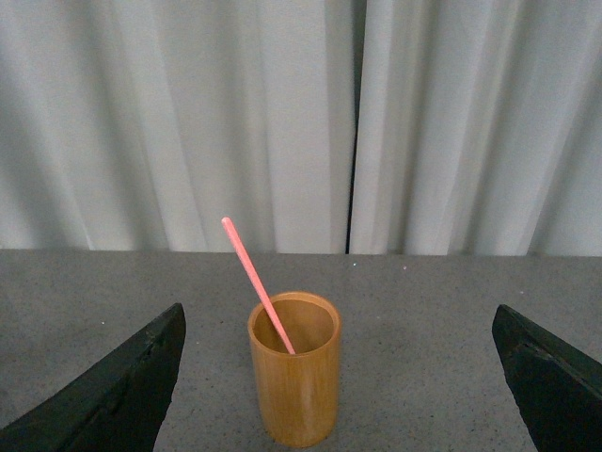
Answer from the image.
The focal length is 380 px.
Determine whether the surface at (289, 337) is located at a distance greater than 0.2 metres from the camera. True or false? True
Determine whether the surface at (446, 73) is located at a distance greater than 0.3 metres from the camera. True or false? True
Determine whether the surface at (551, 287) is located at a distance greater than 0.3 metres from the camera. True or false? True
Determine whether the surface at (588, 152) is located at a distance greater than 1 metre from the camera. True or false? False
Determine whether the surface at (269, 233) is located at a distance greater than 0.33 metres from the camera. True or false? True
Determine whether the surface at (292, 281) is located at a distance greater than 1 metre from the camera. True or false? False
